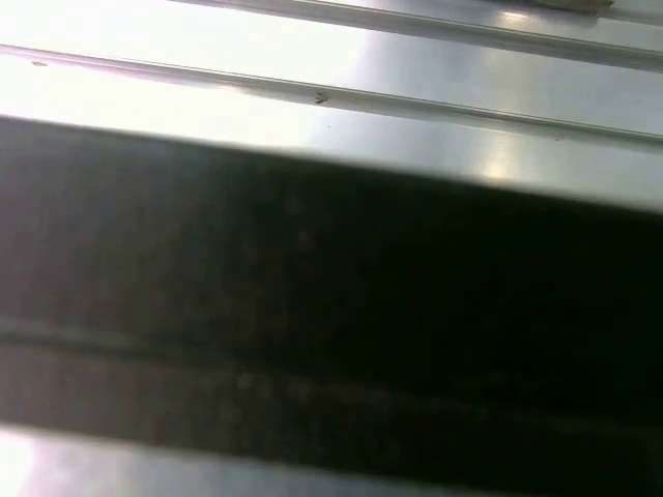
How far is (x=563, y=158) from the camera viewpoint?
0.628 feet

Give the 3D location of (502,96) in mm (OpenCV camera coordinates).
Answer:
(82, -73, 191)

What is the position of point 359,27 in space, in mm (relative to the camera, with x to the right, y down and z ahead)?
(15, -107, 193)

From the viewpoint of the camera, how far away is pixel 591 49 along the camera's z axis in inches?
7.59

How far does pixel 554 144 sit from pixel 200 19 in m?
0.177

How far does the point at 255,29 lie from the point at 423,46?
7.9cm

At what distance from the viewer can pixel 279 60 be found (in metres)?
0.191

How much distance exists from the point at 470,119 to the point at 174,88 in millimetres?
139

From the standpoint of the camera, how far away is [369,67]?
0.191 m

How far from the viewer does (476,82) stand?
192 millimetres

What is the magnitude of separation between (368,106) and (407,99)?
1.9cm

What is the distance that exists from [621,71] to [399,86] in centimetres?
10.5

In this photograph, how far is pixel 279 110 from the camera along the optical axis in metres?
0.191

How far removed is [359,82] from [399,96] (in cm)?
2.0

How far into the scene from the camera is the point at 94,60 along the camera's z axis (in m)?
0.189

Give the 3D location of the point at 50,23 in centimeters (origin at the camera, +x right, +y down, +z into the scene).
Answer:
(-12.9, -10.7, 18.9)

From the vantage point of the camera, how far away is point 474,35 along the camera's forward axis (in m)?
0.193

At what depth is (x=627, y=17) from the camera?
7.60 inches
